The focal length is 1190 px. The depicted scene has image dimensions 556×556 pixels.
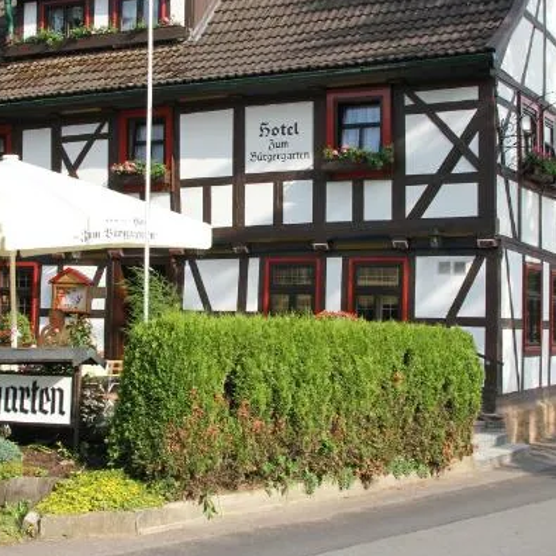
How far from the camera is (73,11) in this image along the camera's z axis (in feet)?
71.3

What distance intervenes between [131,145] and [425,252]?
18.8 feet

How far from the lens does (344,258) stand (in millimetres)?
18710

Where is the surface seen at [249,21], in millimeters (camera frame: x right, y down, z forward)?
(-483, -4390, 20309)

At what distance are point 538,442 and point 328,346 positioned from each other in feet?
27.0

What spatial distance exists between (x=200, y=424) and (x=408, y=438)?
3.92 meters

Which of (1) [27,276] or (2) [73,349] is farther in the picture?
(1) [27,276]

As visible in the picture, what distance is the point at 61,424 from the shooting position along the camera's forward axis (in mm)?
10815

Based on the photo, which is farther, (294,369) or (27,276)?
(27,276)

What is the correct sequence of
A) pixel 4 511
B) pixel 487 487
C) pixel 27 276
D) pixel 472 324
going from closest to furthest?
pixel 4 511 < pixel 487 487 < pixel 472 324 < pixel 27 276

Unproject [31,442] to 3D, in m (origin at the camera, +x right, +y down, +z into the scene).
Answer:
(-2.30, 1.53, 11.21)

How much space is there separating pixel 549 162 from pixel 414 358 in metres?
6.94

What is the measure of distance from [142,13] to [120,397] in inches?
479

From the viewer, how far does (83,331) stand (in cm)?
1443

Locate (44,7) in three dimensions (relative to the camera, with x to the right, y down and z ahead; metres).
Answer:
(-4.33, -5.00, 21.92)

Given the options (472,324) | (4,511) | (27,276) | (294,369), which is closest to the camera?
(4,511)

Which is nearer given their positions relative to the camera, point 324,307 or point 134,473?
point 134,473

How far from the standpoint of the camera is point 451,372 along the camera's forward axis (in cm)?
1414

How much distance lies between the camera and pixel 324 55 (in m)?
18.6

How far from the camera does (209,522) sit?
10352 mm

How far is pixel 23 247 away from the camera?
11.9 meters

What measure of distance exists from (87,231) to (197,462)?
9.98 ft

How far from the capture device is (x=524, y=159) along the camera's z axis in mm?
18740
